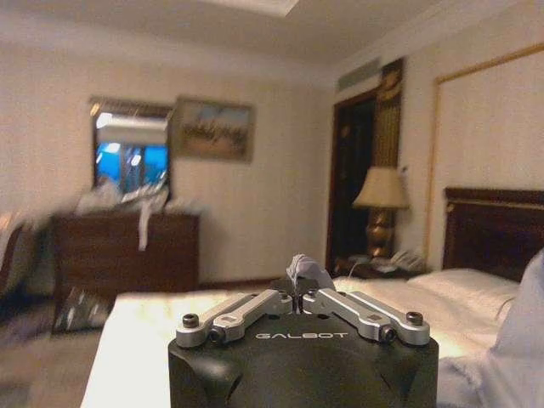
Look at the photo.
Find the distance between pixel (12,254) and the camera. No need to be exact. 239 cm.
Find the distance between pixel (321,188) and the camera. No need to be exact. 407 cm.
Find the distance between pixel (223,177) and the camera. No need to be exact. 365 cm.
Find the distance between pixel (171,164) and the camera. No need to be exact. 343 cm.
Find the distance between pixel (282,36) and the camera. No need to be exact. 312 cm.
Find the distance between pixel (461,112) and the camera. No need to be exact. 231 cm.
